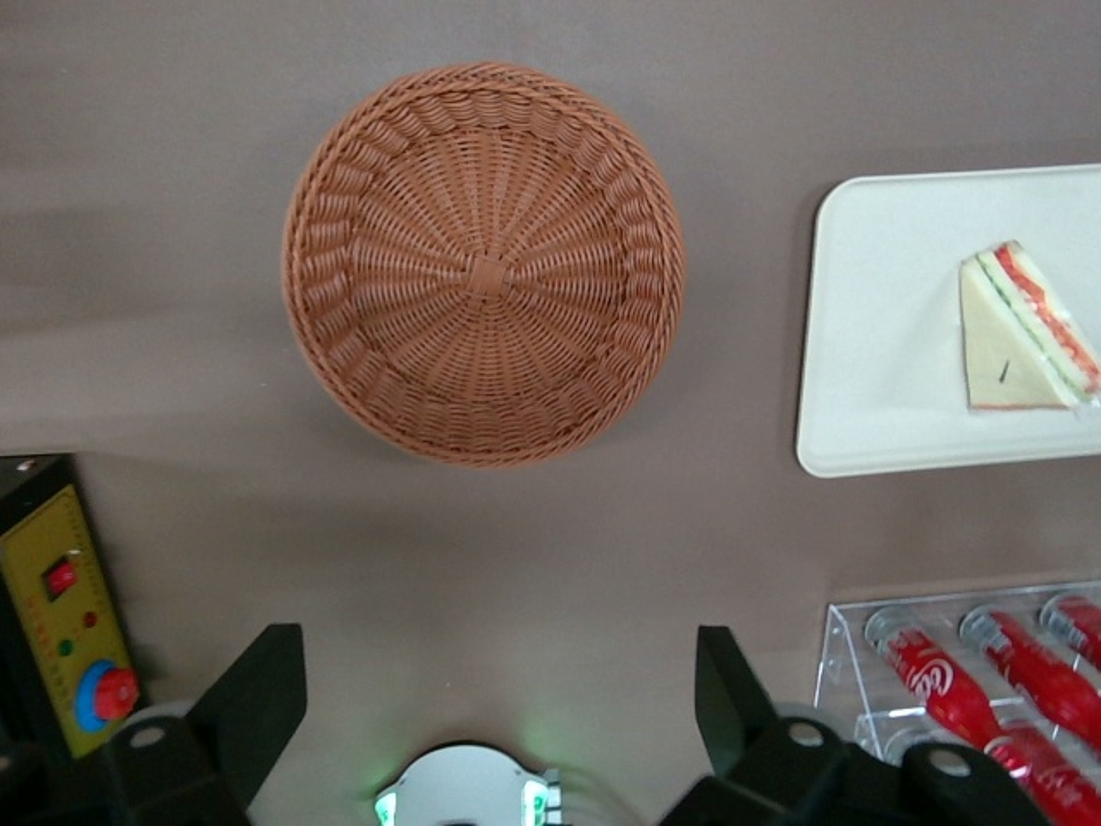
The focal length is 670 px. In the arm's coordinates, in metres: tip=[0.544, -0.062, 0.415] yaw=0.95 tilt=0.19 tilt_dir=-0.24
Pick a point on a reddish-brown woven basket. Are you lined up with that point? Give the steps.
Reddish-brown woven basket: pixel (484, 262)
Where the gripper would land: (501, 319)
Offset right in the picture ≈ -0.012 m
Offset up in the picture ≈ 0.046 m
Picture right, in the arm's axes = (cos(yaw), sin(yaw)) = (cos(0.95), sin(0.95)) = (0.582, 0.813)
Picture up, in the arm's axes = (-sin(yaw), cos(yaw)) = (-0.813, 0.582)
Move = offset right × picture right + offset up × picture up = -0.012 × (0.582, 0.813) + 0.046 × (-0.813, 0.582) = (-0.044, 0.017) m
Goal = tip + move = (0.544, -0.062) + (-0.044, 0.017) = (0.500, -0.045) m
Length of the move = √((-0.044)² + 0.017²) = 0.047 m
Lined up (within 0.02 m)? 0.047 ≥ 0.02, so no
